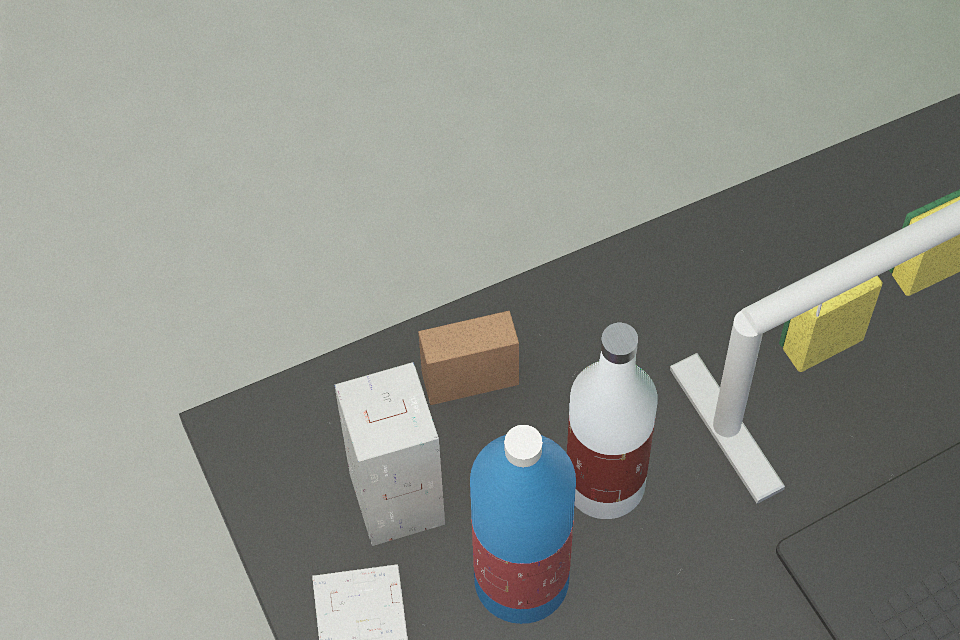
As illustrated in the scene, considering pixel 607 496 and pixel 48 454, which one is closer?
pixel 607 496

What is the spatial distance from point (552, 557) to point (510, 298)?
36.3 centimetres

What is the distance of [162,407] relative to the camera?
2769mm

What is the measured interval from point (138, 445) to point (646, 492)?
0.958 metres

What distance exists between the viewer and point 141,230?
2.892 m

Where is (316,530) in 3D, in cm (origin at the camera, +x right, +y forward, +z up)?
(-15.3, 198.5, -19.7)

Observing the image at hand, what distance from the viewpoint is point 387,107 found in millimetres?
2978

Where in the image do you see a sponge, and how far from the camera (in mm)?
(830, 326), 1931 mm

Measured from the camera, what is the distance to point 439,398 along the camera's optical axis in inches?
80.04

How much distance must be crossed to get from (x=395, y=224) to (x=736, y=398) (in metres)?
1.040

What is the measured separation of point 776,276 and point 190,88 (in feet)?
3.850

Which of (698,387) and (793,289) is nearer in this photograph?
(793,289)

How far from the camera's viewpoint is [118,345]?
281.2 centimetres

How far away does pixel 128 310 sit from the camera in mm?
2835

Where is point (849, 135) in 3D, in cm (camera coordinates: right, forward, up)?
(51.4, 294.6, 25.7)

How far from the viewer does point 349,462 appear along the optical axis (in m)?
1.953

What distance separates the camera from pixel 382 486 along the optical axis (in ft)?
6.108

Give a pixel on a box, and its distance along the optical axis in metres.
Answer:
(469,357), 1.971 metres
